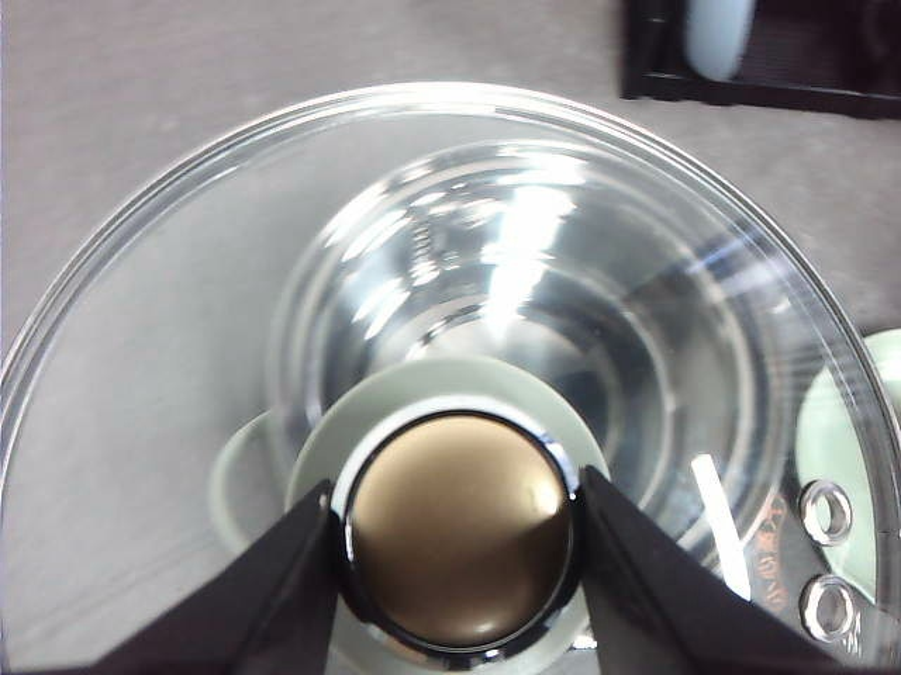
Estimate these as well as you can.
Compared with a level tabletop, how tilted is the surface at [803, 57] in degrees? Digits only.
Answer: 0
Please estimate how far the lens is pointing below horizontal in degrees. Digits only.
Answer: 70
